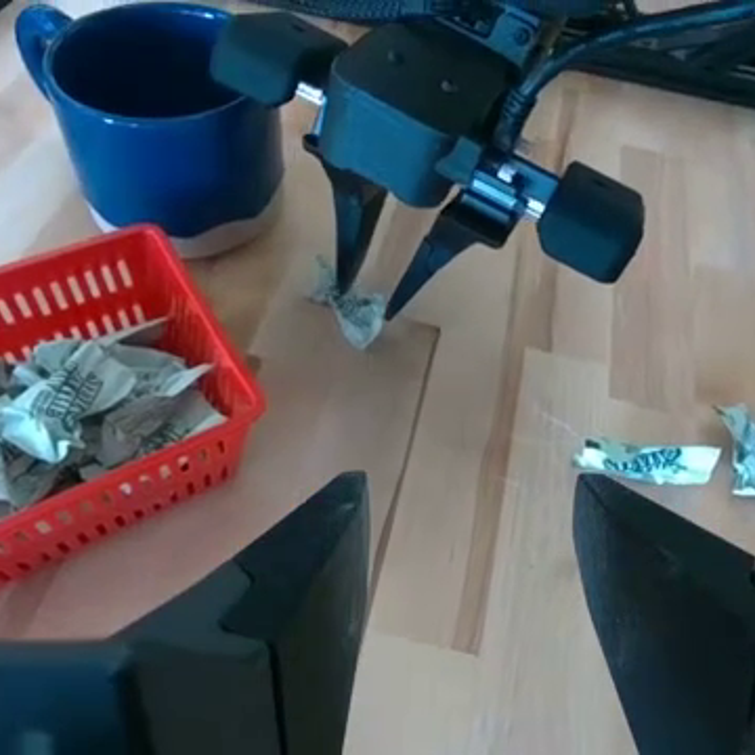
If the robot exchanged the positions of the crumpled sachet located at column 357, row 317 and the loose sachets located at column 751, row 454, would the loose sachets located at column 751, row 454 appear on the left or right of the crumpled sachet located at column 357, row 317?
1: right 2: left
Answer: 2
Shifting my gaze from the crumpled sachet located at column 357, row 317 to the loose sachets located at column 751, row 454 in this shot, do my eyes move left or right?
1: right 2: left
Answer: 1
